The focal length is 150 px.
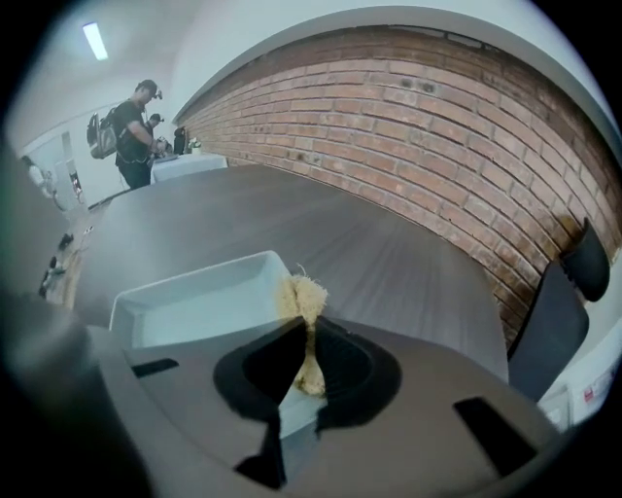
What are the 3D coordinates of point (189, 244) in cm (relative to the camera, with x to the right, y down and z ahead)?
(-20.6, -0.4, 21.0)

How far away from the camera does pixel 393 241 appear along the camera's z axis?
0.318 metres

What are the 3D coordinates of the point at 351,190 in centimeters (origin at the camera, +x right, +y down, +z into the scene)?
(16.7, -22.7, 55.0)

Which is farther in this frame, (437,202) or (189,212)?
(437,202)

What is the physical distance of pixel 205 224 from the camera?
26.1 centimetres

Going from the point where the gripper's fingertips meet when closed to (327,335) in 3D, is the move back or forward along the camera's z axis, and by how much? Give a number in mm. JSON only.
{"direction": "back", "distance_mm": 21}

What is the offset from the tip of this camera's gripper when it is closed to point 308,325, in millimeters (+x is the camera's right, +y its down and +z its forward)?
(6, 5, -5)

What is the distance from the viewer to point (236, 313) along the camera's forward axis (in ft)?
0.473

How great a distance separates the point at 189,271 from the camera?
0.565 feet

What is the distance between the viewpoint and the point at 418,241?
34.4cm

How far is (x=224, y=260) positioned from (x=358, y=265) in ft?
0.699

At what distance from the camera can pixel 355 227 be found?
341 millimetres

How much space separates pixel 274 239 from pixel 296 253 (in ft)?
0.168

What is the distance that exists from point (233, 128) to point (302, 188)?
944 mm

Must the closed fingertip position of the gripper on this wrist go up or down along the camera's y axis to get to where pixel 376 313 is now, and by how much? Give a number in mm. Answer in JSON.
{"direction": "down", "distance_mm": 33}

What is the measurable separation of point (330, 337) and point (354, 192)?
0.563 metres

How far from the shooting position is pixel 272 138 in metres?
0.687

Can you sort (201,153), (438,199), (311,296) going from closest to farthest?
(311,296) < (438,199) < (201,153)

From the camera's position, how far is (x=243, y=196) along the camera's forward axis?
1.264 ft

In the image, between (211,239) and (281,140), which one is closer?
(211,239)

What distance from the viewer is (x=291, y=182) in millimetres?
551

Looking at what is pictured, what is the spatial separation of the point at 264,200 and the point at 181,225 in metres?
0.214

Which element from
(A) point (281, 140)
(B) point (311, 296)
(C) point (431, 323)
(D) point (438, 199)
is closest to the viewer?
(B) point (311, 296)

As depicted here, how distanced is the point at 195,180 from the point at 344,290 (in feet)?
2.161

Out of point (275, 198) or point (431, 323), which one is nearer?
point (431, 323)

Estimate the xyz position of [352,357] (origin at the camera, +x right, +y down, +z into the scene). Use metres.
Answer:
(0.022, 0.057, 0.064)

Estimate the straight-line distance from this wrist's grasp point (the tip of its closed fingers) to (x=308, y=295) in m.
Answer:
0.017
